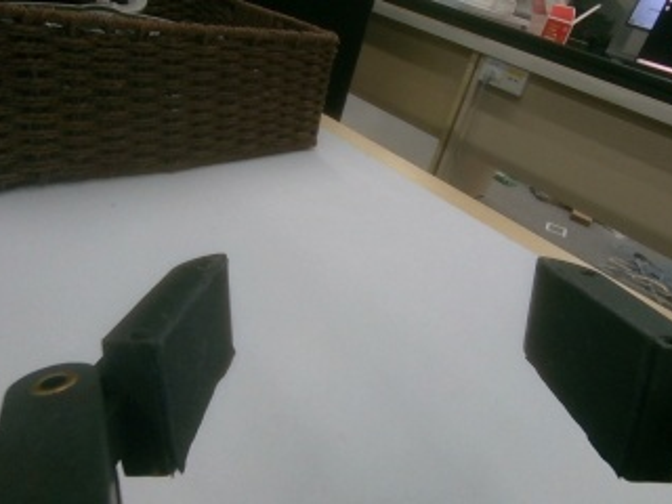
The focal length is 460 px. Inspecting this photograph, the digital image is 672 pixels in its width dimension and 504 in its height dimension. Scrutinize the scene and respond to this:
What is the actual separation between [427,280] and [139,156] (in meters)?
0.257

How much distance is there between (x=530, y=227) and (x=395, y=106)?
98.5 centimetres

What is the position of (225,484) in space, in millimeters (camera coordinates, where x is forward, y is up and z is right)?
(194, -100, -47)

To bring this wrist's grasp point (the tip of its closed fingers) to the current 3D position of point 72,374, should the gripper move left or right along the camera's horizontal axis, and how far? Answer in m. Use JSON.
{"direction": "left", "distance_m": 0.047}

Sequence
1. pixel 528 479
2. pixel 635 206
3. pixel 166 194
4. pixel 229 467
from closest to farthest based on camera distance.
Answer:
pixel 229 467
pixel 528 479
pixel 166 194
pixel 635 206

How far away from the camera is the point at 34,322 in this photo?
0.240 m

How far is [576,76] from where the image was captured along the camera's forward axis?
3.917 ft

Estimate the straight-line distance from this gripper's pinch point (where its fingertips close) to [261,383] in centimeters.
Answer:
15.1

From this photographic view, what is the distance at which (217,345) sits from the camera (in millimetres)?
92

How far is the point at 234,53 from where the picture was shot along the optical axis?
15.41 inches

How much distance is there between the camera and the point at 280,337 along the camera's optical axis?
272mm

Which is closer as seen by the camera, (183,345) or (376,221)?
(183,345)

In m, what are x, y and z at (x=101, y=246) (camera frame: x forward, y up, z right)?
(0.302, 0.003, -0.155)

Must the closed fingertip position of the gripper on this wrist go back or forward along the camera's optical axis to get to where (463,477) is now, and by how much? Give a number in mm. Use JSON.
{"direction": "forward", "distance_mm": 111}

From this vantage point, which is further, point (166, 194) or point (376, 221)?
point (376, 221)

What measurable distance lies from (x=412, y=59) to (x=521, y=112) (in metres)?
0.416

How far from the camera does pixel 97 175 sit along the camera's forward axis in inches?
14.26

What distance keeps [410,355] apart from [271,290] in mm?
100

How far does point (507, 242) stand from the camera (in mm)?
449

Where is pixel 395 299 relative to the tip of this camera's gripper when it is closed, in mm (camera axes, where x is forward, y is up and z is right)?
(218, -26, 34)

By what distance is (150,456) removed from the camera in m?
0.070

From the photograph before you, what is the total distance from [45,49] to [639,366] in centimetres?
36.4

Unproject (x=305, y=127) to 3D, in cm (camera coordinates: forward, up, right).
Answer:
(49.5, 13.6, -3.3)

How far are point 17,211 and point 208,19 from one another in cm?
37.9

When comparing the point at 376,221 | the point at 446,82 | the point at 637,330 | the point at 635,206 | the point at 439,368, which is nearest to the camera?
the point at 637,330

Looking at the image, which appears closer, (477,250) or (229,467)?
(229,467)

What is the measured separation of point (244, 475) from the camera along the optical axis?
7.83 inches
